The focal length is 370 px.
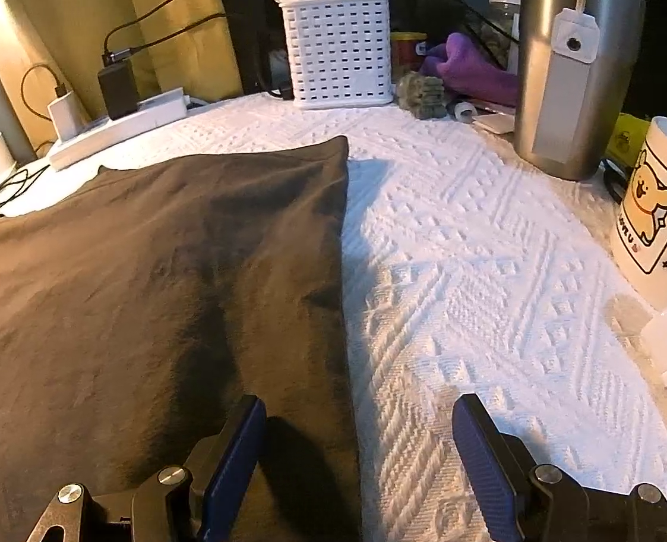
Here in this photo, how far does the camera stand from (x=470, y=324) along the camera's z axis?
144mm

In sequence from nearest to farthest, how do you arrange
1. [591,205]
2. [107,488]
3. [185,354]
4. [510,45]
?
[107,488], [185,354], [591,205], [510,45]

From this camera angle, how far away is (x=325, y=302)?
14.9cm

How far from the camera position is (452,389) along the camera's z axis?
4.89 inches

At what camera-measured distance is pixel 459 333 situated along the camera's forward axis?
0.465ft

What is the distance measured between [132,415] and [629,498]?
0.504 ft

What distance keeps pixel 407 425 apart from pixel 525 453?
0.048 meters

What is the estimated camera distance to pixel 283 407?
12.0 centimetres

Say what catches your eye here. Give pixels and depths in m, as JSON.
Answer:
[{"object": "desk", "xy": [481, 271], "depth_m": 0.165}]

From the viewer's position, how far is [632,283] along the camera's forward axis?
14.6 cm

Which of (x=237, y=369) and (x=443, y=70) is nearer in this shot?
(x=237, y=369)

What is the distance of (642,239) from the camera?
13.6cm

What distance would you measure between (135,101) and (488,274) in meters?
0.426

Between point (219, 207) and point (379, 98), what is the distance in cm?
21.7

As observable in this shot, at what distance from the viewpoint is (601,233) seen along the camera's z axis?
17.8 centimetres

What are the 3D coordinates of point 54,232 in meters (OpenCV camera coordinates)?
(-0.214, -0.036, 0.220)

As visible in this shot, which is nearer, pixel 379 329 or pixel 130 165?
pixel 379 329

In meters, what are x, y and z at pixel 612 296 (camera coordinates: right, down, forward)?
(0.139, 0.009, 0.145)
